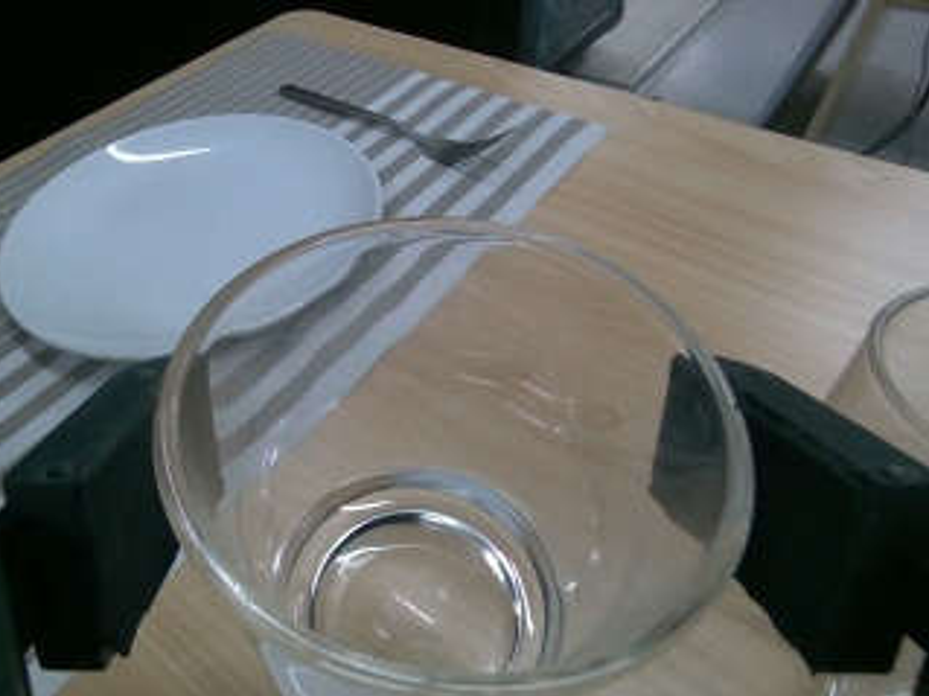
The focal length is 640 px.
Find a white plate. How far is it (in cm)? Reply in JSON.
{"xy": [196, 196], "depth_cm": 36.7}
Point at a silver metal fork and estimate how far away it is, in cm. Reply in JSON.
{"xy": [449, 152], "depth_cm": 38.5}
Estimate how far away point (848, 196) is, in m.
0.34
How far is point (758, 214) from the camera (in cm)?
33.1
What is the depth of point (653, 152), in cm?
37.3
